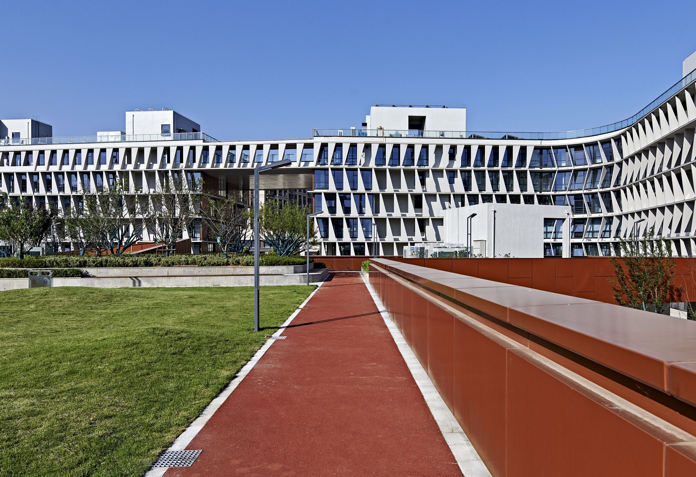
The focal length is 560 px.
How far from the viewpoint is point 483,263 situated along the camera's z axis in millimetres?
15914

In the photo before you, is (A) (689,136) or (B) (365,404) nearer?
(B) (365,404)

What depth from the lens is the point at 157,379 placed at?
9.25 metres

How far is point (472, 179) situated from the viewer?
64.6m

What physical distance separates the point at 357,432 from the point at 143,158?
66006 millimetres

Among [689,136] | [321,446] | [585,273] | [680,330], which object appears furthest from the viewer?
[689,136]

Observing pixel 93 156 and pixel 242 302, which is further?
pixel 93 156

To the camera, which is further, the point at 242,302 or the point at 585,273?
the point at 242,302

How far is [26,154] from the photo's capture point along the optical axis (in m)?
69.8

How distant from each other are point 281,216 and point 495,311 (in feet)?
158

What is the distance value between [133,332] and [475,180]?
56.0 meters

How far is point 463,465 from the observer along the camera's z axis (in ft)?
18.0

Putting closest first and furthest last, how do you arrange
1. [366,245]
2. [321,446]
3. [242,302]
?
[321,446], [242,302], [366,245]

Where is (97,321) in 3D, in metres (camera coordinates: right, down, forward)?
(-7.25, 2.38, 17.12)

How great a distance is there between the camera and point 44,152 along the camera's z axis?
227 ft

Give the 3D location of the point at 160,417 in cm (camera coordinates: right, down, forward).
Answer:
(-230, 220, 726)

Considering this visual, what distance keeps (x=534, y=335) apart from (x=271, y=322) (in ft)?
42.8

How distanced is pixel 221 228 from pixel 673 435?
163 feet

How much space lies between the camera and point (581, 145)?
205 ft

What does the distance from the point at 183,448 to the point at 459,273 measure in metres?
6.44

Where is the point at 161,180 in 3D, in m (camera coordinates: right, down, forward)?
(-20.37, -6.41, 63.25)

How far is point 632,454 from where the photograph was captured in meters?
2.32

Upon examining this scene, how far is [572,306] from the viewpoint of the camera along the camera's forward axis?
422cm
